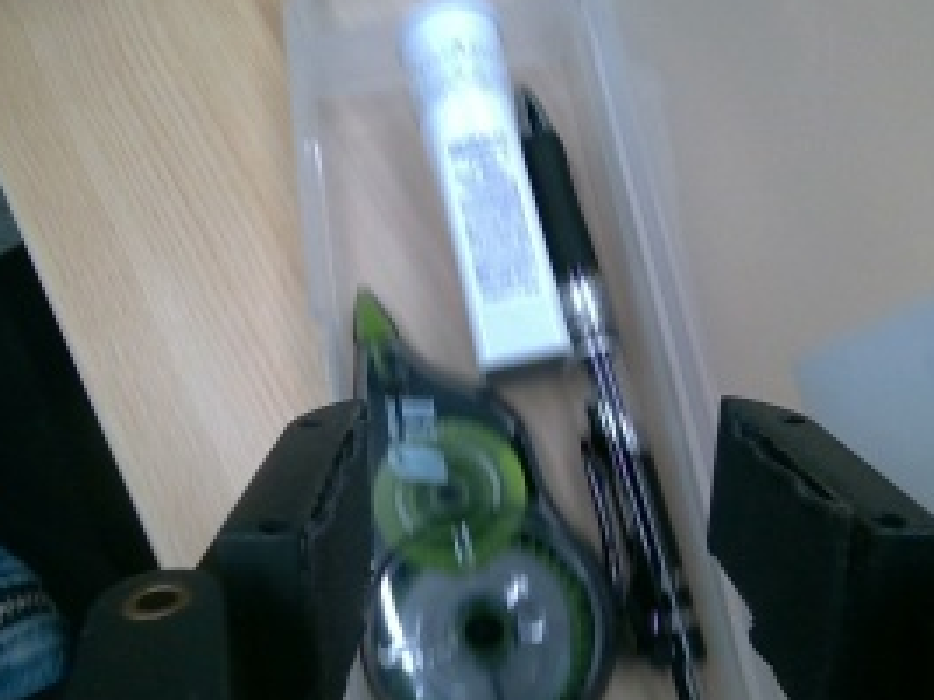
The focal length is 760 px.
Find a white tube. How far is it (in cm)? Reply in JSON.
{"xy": [449, 33], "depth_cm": 17.3}
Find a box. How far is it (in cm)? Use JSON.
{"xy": [862, 267], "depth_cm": 17.7}
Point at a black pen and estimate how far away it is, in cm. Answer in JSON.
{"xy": [655, 600], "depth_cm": 15.2}
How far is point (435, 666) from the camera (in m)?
0.144
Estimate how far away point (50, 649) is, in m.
0.191
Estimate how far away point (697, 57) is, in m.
0.197
